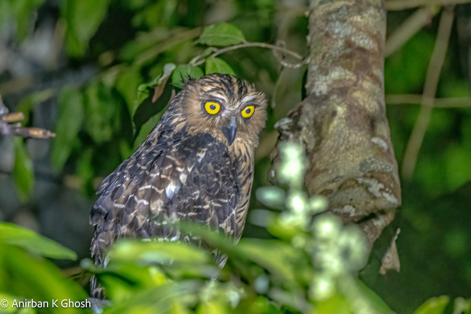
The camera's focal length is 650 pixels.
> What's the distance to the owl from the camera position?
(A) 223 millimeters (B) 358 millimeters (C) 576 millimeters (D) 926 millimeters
(D) 926 millimeters
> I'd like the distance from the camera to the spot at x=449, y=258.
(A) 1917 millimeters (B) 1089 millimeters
(B) 1089 millimeters
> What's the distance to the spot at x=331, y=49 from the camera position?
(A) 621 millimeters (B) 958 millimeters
(B) 958 millimeters
